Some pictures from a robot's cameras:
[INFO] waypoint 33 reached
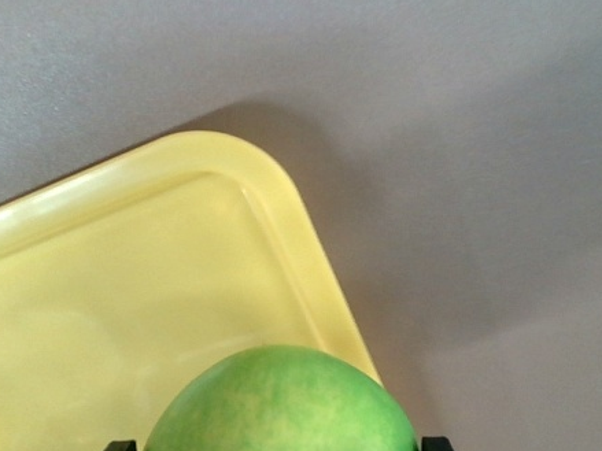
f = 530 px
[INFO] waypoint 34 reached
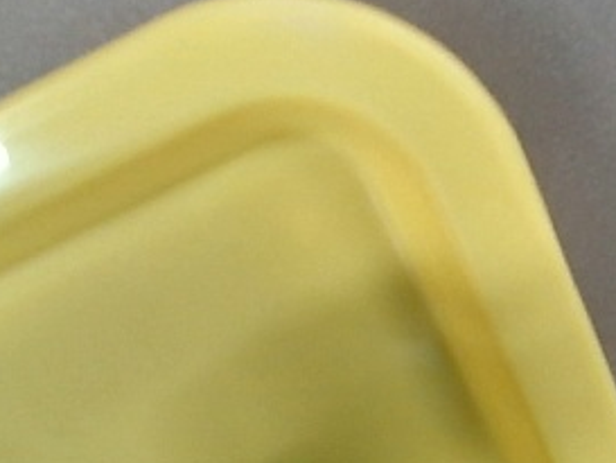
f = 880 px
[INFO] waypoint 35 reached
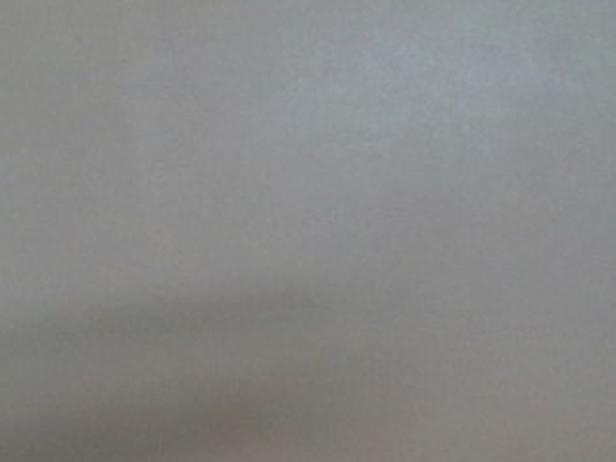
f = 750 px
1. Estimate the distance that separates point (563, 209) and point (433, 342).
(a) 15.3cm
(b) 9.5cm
a
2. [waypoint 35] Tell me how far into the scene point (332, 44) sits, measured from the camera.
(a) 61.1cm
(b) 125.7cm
a
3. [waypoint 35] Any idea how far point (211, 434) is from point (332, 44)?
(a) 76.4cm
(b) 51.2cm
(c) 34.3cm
c
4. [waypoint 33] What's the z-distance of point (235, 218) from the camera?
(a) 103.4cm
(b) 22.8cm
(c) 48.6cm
b
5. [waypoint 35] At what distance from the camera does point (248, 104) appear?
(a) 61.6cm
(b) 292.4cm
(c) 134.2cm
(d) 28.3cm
a
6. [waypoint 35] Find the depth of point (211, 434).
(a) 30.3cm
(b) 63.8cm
b
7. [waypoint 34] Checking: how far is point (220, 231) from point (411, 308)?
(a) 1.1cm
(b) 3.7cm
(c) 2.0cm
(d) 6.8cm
b
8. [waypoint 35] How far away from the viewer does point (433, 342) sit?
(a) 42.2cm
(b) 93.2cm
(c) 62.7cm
c
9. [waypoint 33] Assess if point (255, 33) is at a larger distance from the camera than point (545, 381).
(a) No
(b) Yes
a
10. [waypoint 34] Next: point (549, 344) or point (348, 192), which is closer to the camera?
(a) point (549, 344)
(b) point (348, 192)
a
